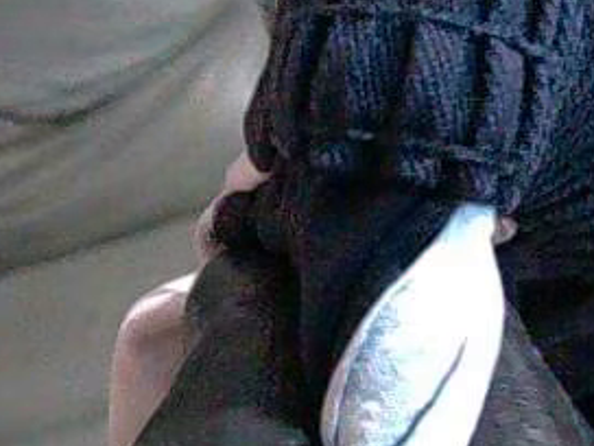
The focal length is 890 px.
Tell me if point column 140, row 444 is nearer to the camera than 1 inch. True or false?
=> false
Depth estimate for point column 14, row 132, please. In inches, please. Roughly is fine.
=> 37 inches
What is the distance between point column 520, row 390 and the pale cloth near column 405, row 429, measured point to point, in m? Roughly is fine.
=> 0.01 metres
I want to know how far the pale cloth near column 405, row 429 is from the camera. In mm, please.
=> 60 millimetres
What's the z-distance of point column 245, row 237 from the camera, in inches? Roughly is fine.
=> 4 inches
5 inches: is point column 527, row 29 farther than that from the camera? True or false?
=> false
